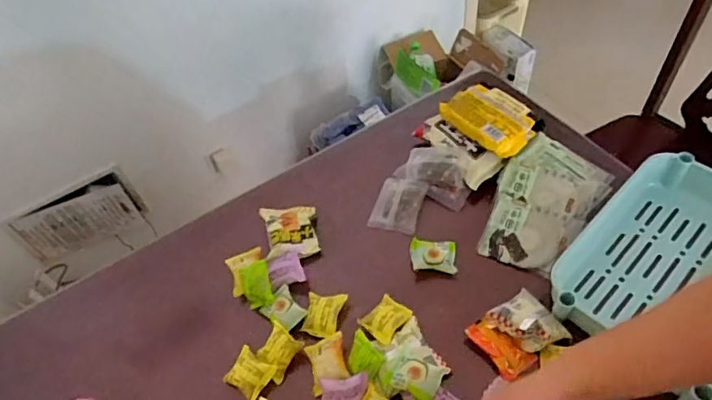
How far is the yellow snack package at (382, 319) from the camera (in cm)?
73.9
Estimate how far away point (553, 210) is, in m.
0.820
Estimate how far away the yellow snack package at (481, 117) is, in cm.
91.4
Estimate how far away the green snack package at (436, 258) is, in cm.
80.4
